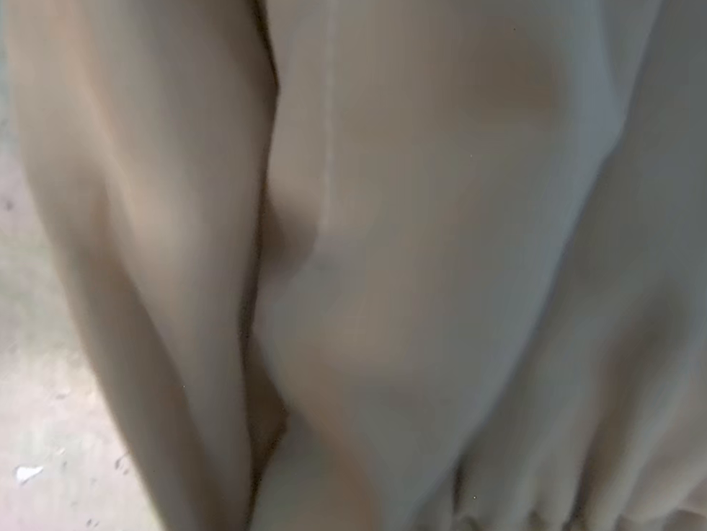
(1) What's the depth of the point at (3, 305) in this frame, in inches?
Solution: 4.3
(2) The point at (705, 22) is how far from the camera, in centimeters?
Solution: 11.9
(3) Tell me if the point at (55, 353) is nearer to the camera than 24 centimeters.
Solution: yes
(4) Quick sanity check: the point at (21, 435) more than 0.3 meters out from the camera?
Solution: no
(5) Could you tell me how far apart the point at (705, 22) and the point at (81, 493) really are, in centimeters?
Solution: 18.6
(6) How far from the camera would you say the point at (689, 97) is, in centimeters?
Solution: 12.0
